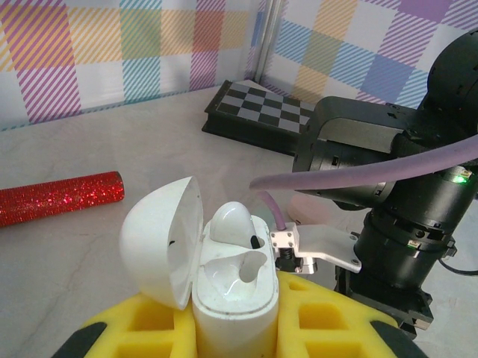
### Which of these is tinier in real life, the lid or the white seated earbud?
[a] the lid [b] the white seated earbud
b

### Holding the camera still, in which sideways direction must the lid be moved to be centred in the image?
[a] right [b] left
a

